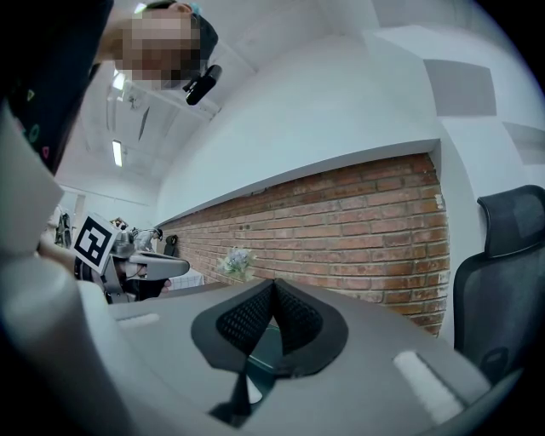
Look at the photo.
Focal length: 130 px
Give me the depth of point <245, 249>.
approx. 838 millimetres
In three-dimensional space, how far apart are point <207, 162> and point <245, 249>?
approx. 962 millimetres
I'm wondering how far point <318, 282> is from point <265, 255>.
approx. 337 millimetres
